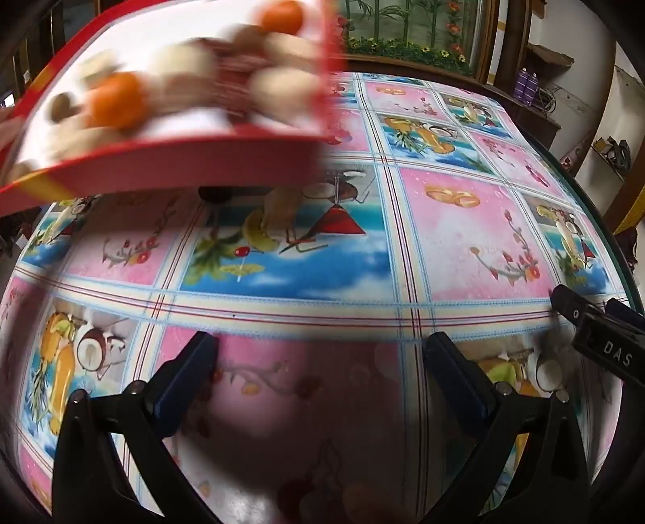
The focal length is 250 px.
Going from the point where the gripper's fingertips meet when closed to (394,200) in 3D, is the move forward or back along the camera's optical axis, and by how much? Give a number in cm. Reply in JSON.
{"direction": "forward", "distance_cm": 3.9}

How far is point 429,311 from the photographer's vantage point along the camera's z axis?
122 millimetres

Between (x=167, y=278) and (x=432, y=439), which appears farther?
(x=167, y=278)

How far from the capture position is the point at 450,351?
8.8 centimetres

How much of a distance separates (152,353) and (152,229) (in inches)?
3.83

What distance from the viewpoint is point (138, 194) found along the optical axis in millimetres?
181

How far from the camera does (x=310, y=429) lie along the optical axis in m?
0.090

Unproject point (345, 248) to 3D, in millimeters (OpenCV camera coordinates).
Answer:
(15, -10, 145)

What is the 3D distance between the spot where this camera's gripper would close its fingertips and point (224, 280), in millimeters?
59

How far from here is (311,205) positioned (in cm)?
16.6

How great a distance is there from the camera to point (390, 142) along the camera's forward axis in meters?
0.221

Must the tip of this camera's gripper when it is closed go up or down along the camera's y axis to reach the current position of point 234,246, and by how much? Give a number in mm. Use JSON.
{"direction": "up", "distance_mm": 47}

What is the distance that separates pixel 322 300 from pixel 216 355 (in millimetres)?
61

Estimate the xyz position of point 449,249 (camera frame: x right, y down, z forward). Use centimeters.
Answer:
(8.5, -1.1, 14.7)

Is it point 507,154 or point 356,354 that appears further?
point 507,154

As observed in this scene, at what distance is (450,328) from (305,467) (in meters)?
0.099

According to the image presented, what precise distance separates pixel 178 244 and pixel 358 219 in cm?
12.2

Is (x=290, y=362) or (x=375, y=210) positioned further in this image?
(x=375, y=210)

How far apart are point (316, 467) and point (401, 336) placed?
0.075m

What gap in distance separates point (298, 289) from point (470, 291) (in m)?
0.102

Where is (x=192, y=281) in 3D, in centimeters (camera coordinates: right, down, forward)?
(-7.5, 0.9, 13.1)

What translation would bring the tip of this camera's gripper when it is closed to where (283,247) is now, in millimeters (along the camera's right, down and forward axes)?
(-21, -45, 15)

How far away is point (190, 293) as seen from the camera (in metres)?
0.127

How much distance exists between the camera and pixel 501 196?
0.604 ft

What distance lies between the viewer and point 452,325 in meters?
0.118

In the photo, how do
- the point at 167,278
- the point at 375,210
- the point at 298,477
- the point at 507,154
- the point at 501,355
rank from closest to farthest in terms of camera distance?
the point at 298,477 < the point at 501,355 < the point at 167,278 < the point at 375,210 < the point at 507,154

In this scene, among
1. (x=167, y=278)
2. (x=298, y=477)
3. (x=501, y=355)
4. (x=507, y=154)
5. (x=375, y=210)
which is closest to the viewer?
(x=298, y=477)
